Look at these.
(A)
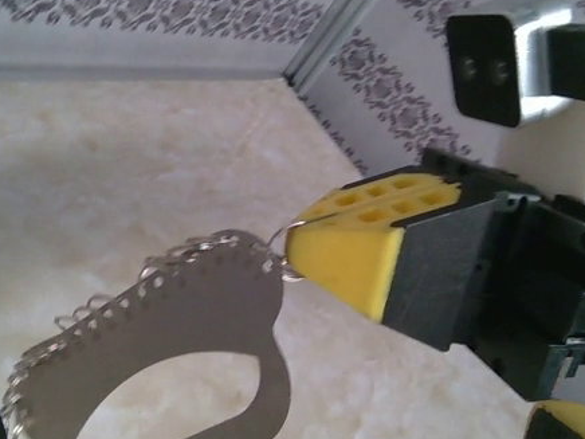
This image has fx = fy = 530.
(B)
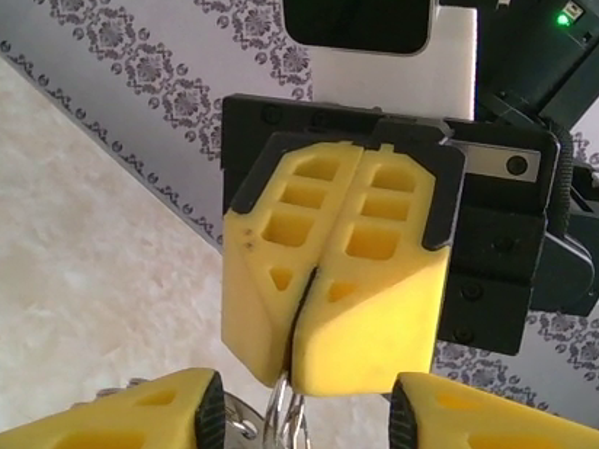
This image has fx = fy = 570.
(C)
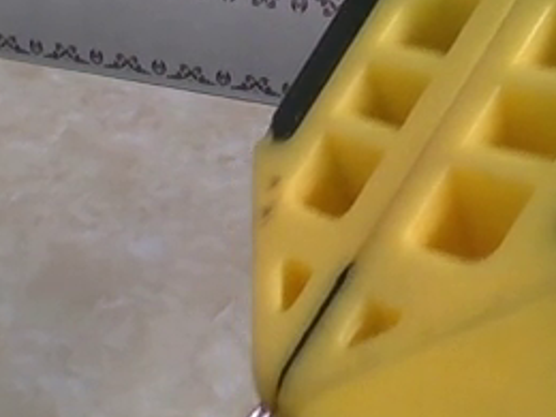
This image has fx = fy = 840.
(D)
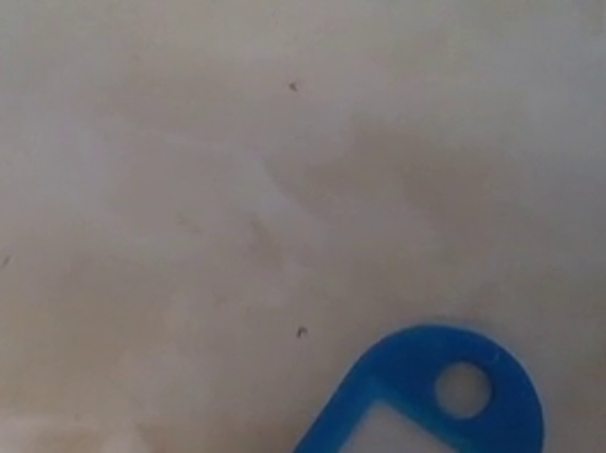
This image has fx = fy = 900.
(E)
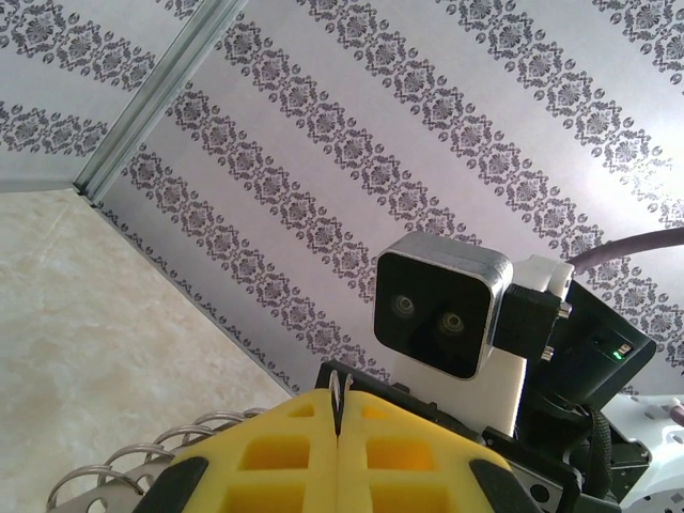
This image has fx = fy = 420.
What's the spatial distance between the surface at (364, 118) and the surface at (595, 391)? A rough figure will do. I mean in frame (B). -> 754 mm
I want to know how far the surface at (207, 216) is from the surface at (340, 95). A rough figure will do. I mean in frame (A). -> 408 mm
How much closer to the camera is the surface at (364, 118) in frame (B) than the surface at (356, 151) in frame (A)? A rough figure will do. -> 663 mm
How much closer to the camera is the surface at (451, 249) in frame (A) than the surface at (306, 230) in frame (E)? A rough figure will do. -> 516 mm
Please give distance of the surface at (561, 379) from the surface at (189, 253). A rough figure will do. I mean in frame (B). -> 522 mm
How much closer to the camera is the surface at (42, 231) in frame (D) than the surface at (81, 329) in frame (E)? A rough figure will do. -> 357 mm
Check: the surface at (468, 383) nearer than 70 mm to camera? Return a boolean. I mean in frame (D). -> false
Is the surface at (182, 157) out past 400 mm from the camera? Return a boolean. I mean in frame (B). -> true
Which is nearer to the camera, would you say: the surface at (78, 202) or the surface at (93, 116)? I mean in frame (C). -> the surface at (78, 202)
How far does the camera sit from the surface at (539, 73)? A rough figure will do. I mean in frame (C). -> 95 mm
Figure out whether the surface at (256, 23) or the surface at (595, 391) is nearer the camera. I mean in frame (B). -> the surface at (256, 23)
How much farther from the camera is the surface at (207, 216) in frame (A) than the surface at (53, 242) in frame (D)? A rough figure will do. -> 402 mm
